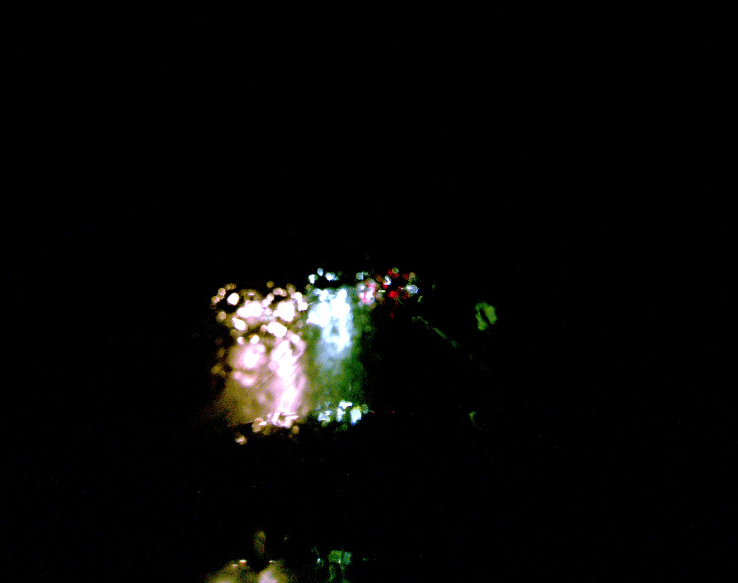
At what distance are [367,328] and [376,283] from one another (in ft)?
44.9

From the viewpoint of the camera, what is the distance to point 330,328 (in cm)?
1088

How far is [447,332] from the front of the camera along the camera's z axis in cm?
938

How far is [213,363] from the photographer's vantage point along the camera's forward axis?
640 cm

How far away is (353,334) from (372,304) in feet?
47.6

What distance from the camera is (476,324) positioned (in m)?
8.28

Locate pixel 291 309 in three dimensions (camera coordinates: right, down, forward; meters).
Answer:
(-2.66, 0.60, 11.60)

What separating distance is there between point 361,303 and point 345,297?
426cm

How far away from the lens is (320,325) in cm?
1163

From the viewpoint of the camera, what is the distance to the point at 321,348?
792 cm

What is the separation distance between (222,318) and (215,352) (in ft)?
27.6

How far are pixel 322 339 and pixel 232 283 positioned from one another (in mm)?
29969

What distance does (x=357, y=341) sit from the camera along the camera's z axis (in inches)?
344

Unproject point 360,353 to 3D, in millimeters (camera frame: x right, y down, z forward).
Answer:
(-190, 1319, 7295)

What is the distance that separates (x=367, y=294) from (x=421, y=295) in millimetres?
6401

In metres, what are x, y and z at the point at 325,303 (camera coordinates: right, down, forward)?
(-3.68, 1.02, 28.40)

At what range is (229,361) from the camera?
663cm

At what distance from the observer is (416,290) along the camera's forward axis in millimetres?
33171
